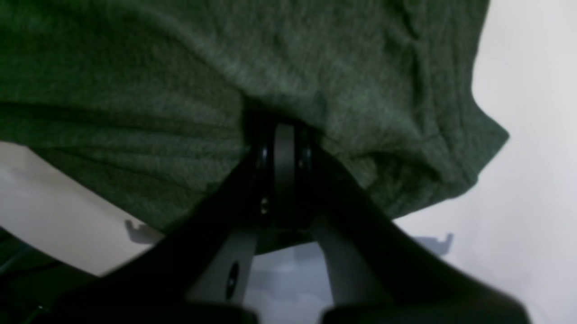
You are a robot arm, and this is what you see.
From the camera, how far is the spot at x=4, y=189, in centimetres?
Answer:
The range from the camera to the spot at x=4, y=189 is 13.3 cm.
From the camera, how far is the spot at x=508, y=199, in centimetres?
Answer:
The range from the camera to the spot at x=508, y=199 is 12.5 cm.
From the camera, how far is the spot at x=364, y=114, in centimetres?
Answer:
The range from the camera to the spot at x=364, y=114 is 10.0 cm.
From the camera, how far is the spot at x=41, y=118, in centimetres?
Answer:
The range from the camera to the spot at x=41, y=118 is 11.0 cm.
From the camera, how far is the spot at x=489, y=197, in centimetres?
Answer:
The range from the camera to the spot at x=489, y=197 is 12.5 cm.
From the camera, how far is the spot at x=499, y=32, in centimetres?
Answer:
The range from the camera to the spot at x=499, y=32 is 9.8 cm.
